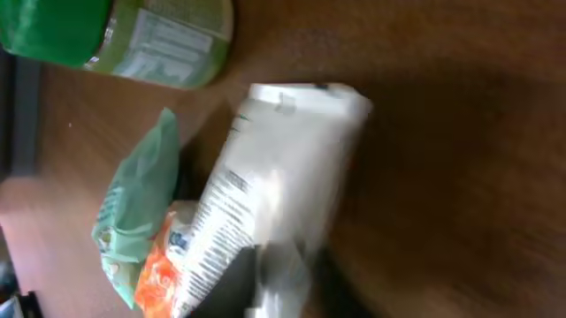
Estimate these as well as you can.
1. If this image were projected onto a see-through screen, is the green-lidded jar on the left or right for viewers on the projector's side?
left
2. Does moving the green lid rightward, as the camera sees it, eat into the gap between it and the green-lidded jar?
yes
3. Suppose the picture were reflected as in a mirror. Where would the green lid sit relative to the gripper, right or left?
right
